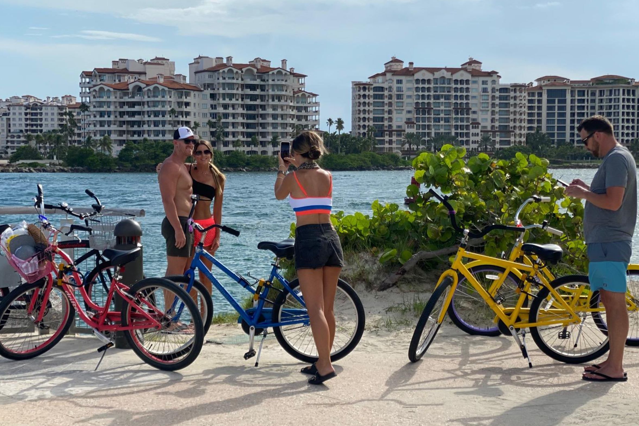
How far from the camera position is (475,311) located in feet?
23.6

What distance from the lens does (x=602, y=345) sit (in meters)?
6.19

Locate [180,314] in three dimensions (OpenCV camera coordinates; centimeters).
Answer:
(-97, 71, 584)

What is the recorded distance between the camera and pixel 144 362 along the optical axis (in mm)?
6074

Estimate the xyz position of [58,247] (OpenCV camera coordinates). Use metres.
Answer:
(-1.97, 0.26, 6.35)

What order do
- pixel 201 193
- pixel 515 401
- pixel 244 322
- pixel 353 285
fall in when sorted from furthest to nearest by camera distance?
pixel 353 285
pixel 201 193
pixel 244 322
pixel 515 401

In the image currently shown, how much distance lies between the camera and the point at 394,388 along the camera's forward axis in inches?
215

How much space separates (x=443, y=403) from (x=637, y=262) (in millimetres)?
22991

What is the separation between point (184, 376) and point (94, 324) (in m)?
0.82

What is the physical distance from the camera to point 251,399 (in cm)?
520

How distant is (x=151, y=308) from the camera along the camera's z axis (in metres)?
5.92

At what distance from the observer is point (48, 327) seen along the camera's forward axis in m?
6.33

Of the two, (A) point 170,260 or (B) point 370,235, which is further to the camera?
(B) point 370,235

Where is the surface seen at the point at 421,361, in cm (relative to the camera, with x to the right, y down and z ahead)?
(76, 112, 627)

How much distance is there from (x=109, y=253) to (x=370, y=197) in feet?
202

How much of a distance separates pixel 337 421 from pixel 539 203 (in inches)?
202

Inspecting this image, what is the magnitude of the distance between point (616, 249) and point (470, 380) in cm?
133

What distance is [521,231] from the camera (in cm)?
663

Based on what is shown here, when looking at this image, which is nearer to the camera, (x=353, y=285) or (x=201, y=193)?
(x=201, y=193)

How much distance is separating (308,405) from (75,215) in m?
2.77

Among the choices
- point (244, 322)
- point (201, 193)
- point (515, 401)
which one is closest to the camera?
point (515, 401)

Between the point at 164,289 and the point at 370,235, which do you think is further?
the point at 370,235

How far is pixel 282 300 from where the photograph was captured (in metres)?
6.04
